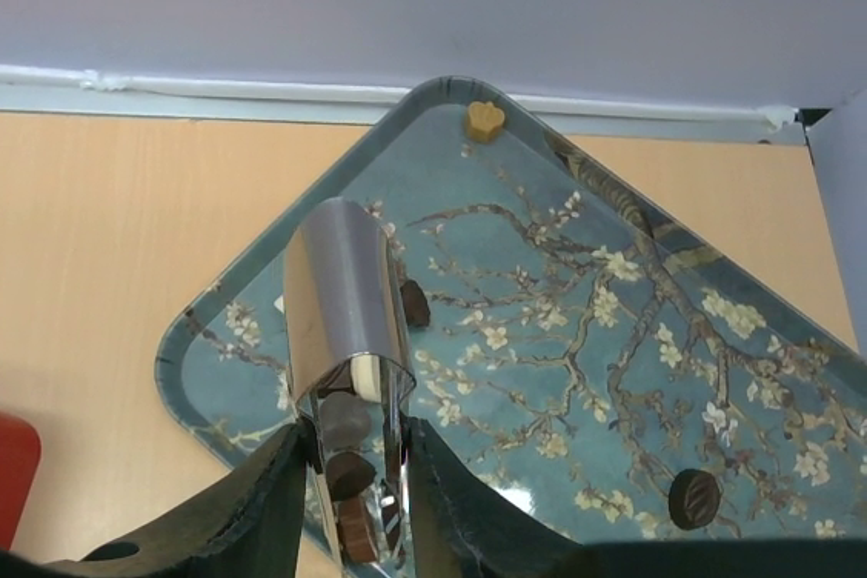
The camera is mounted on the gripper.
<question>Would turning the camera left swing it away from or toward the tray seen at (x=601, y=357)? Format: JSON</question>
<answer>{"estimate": "away from"}</answer>
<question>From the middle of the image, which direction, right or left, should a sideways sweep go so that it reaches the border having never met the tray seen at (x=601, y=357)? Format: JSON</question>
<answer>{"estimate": "left"}</answer>
